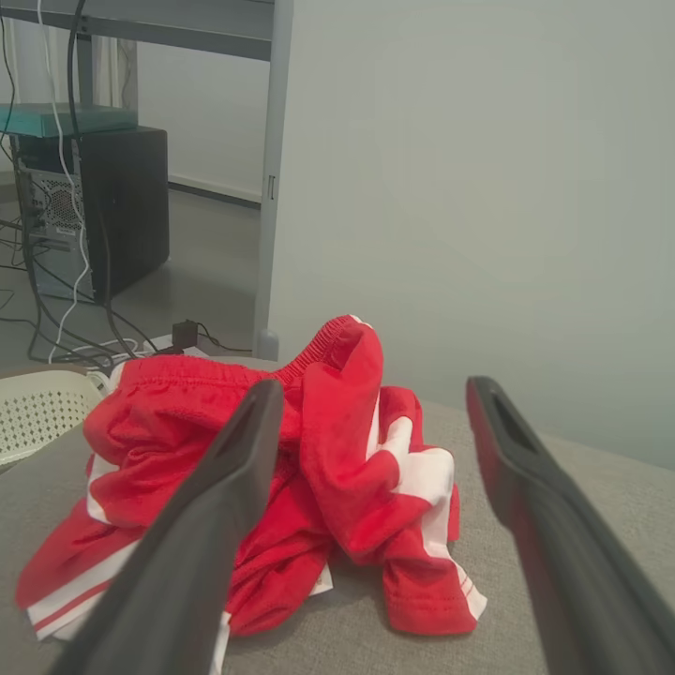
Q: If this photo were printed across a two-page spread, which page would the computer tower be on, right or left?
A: left
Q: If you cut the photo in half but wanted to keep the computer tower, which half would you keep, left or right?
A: left
